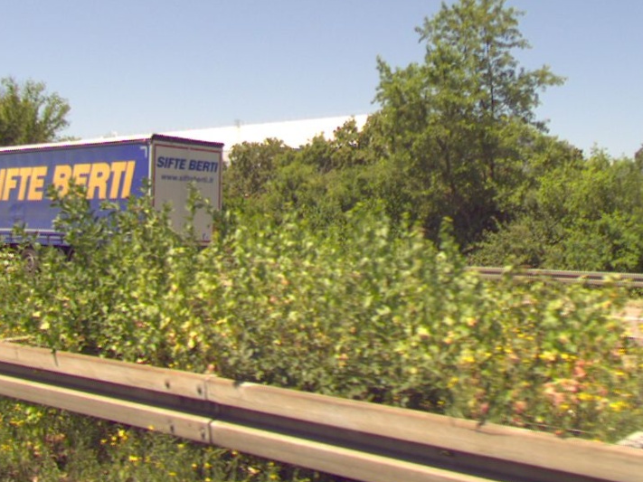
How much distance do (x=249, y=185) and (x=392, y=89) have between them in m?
9.16

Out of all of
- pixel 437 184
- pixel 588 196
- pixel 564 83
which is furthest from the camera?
pixel 564 83

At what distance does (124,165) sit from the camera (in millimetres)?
23691

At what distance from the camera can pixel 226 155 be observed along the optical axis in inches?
875

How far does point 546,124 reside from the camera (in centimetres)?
3009

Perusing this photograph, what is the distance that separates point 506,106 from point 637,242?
9.66 m

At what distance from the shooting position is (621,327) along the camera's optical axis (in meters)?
3.42

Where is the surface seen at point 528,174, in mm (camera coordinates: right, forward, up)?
(6477, 28453, 2036)

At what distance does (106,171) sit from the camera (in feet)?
79.5

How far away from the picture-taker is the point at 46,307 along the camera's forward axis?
26.8 ft

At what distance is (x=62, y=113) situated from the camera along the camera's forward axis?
74190mm

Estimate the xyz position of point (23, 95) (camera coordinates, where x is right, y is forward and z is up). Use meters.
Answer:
(-24.36, 72.45, 11.58)

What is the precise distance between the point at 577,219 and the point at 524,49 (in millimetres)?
6905

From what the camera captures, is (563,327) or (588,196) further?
(588,196)

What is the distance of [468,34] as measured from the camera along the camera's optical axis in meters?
31.3

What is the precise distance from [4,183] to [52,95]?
50430 mm

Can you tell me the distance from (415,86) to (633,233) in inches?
316

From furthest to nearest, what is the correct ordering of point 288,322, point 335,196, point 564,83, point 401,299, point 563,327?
point 335,196
point 564,83
point 288,322
point 401,299
point 563,327

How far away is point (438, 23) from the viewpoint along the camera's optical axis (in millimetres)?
31077

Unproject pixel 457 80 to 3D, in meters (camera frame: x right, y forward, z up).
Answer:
(4.45, 29.63, 5.17)

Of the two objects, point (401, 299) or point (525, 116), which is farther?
point (525, 116)

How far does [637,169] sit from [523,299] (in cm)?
2359

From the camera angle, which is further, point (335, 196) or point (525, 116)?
point (335, 196)
